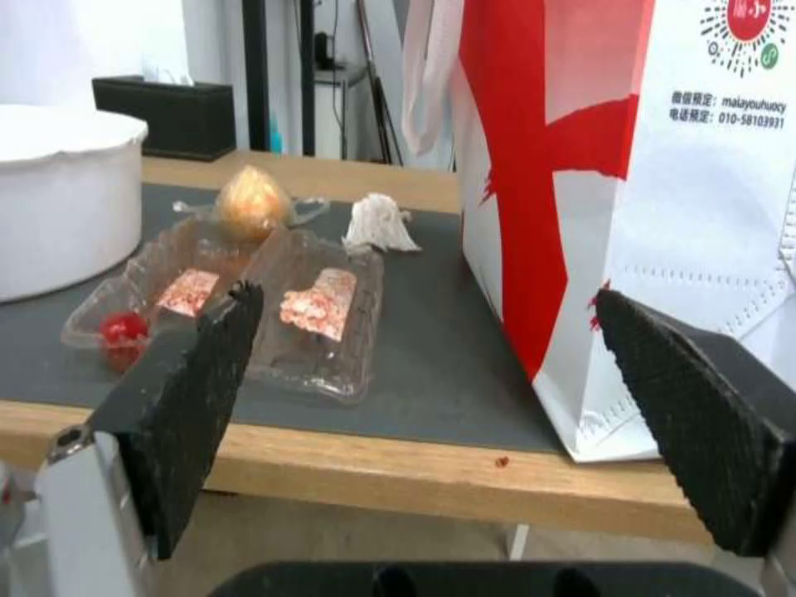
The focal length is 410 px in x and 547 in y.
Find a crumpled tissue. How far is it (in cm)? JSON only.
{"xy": [377, 224], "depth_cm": 53.6}
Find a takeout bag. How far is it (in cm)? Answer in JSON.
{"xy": [662, 190], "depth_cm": 22.1}
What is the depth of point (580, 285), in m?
0.242
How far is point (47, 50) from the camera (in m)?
0.816
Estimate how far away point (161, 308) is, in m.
0.333
